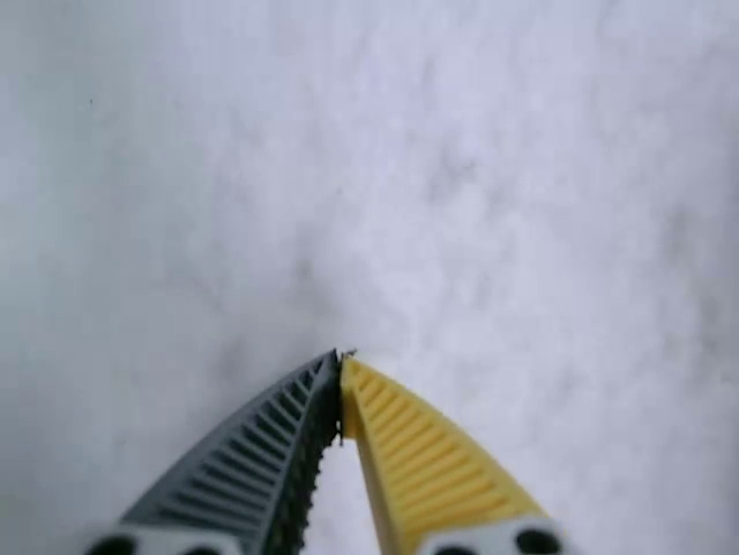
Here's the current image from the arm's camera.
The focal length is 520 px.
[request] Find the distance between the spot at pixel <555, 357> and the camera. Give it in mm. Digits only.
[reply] 128
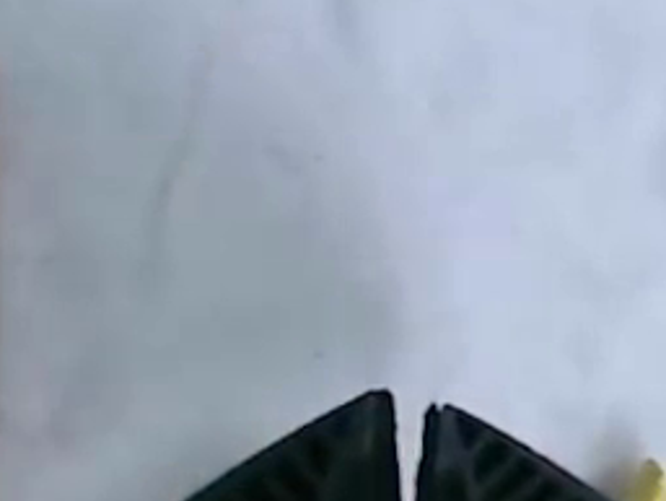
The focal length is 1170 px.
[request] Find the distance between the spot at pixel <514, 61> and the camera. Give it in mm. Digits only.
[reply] 151
